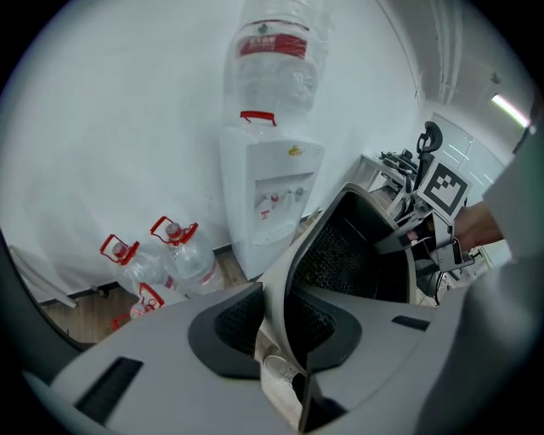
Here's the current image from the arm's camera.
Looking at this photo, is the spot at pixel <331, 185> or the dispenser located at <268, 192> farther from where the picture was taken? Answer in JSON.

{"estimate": "spot at pixel <331, 185>"}

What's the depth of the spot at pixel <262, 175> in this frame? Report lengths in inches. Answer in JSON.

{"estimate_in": 13.1}

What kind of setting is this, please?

It appears to be an indoor room with plain white walls and a brown floor.

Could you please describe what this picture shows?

A fisheye view past a gripper's grey and black parts shows a white water dispenser with a large bottle on top, more clear bottles with red handles beside it, and a person's hand near a black-and-white square marker on the right.

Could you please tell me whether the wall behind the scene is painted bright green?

No, it's white.

